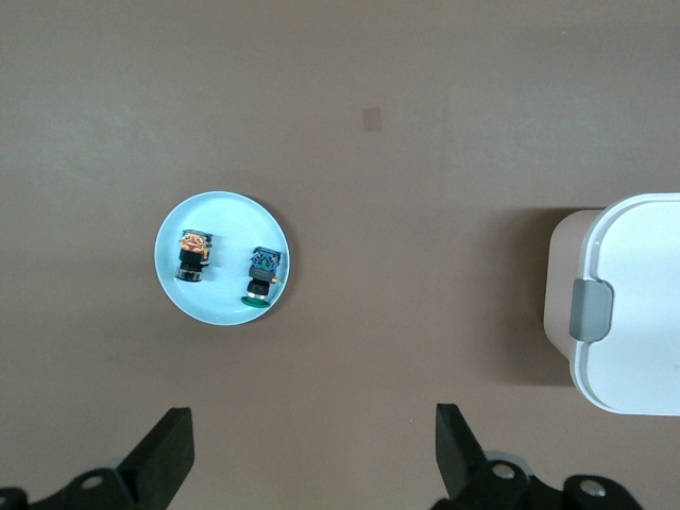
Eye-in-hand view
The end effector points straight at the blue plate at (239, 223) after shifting 13.3 centimeters left and 7.6 centimeters up.
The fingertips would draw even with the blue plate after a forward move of 40.9 centimeters.
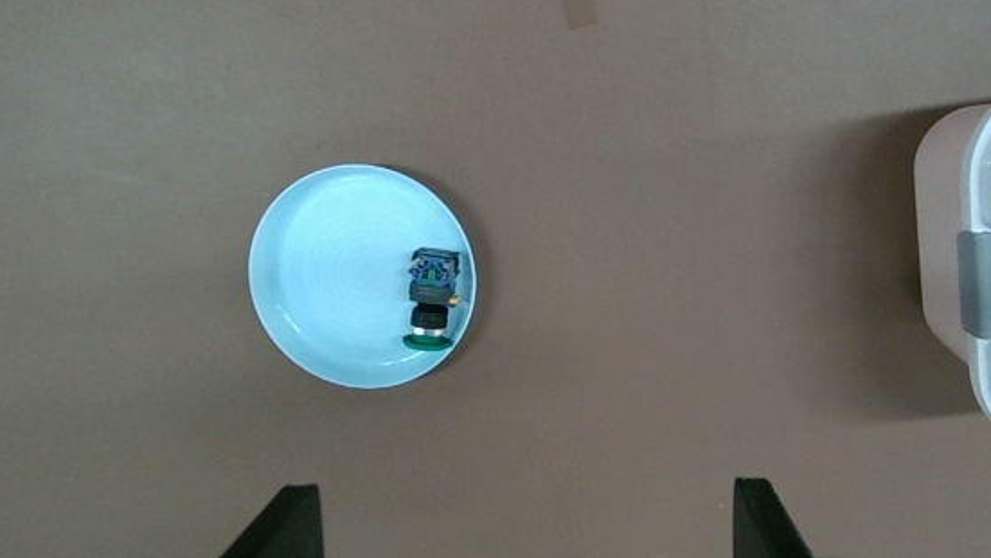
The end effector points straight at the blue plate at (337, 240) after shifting 18.6 centimeters left and 1.7 centimeters up.
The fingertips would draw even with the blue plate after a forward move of 40.9 centimeters.
